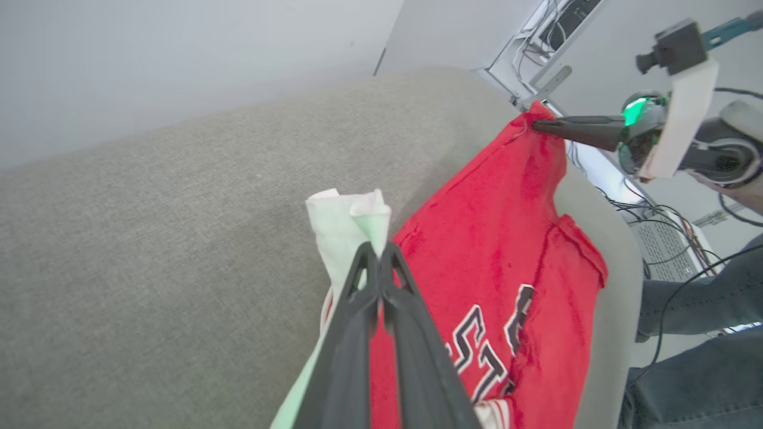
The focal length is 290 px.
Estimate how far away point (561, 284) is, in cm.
32.2
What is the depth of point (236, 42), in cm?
36.7
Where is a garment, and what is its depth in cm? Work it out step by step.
Pixel: (507, 266)
Edges: (466, 166), (579, 398)
Size in pixels = √((579 − 466)² + (398 − 166)²) = 258 px
Real size ≈ 25.3 cm
Depth = focal length × real size / size in pixels = 290 × 25.3 / 258 = 28.4 cm
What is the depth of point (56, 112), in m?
0.28
